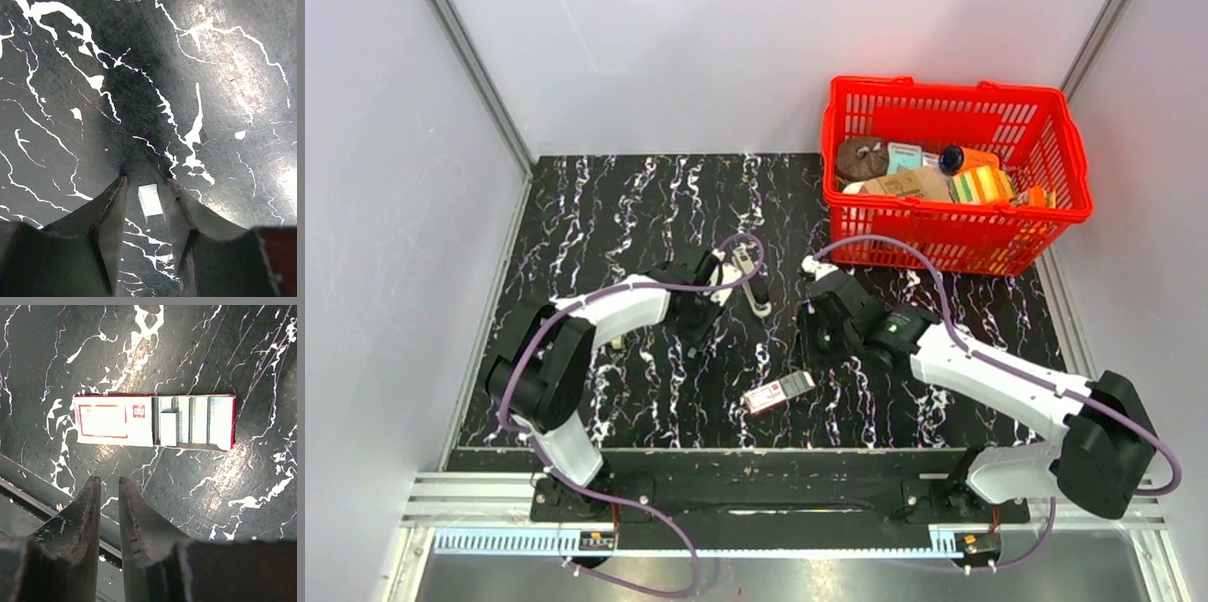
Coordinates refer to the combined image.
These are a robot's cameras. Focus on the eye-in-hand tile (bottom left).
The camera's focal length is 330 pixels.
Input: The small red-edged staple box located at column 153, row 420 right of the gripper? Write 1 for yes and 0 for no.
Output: 1
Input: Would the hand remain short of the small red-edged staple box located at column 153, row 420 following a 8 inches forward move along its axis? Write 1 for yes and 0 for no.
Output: 0
